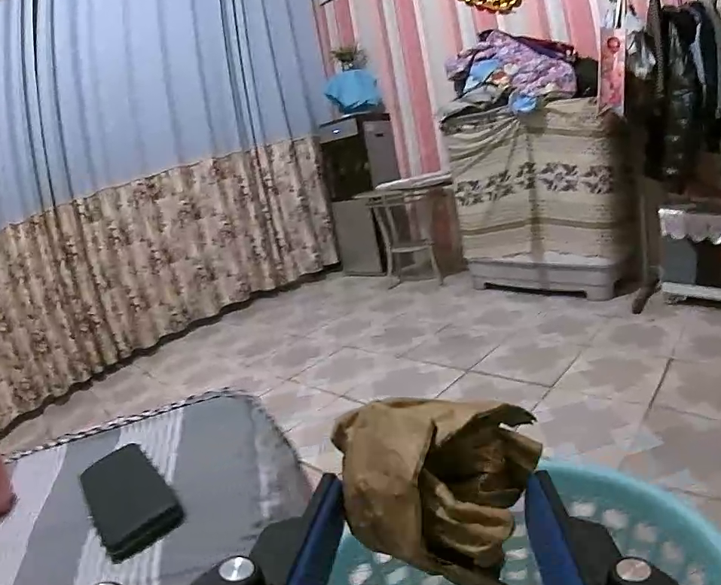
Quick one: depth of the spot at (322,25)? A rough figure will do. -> Roughly 302 centimeters.
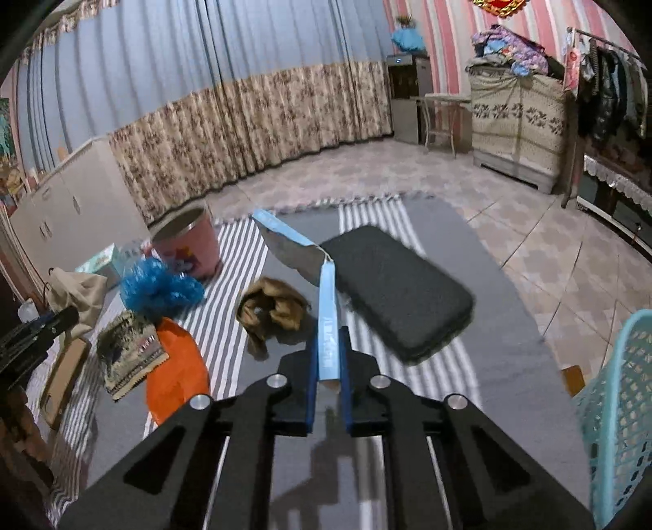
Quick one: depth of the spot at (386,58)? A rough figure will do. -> Roughly 196 centimeters.
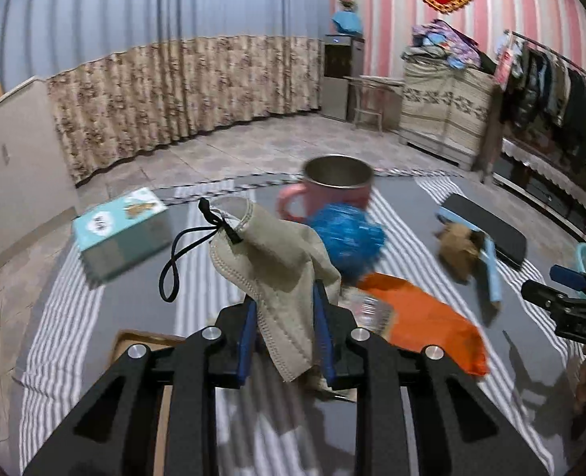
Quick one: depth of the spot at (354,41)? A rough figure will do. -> Roughly 197 centimeters.
